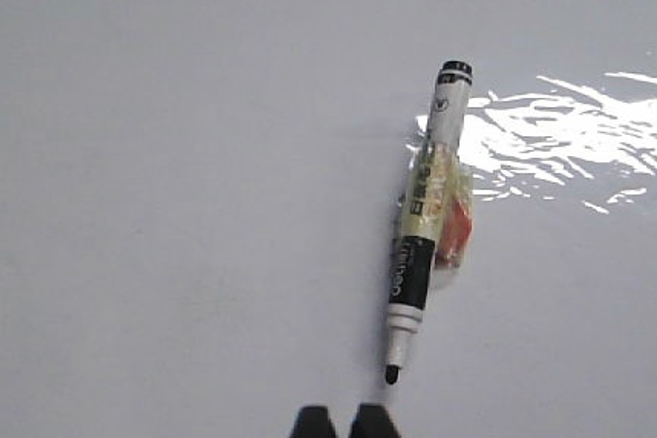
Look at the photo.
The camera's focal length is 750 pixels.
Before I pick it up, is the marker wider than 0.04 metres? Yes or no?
No
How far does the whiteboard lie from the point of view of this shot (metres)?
0.340
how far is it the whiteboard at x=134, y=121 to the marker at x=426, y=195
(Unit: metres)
0.138
